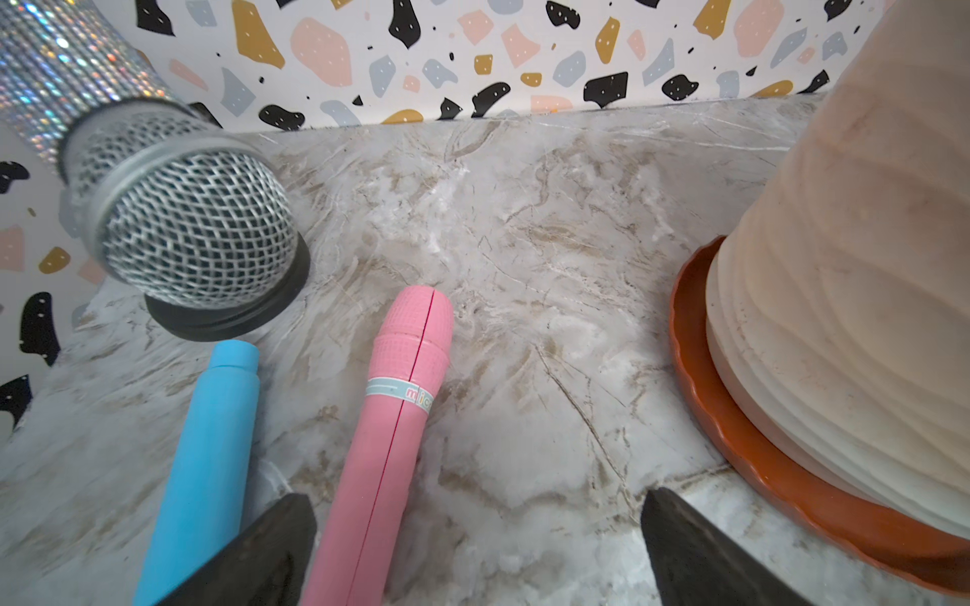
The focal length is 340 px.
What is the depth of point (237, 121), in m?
0.38
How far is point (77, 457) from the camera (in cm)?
19.5
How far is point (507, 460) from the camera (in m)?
0.19
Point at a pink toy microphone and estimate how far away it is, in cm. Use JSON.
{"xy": [402, 419], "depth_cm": 17.1}
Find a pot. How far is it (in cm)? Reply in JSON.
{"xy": [851, 293], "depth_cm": 12.9}
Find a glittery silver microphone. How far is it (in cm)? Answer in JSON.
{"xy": [184, 224], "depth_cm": 8.6}
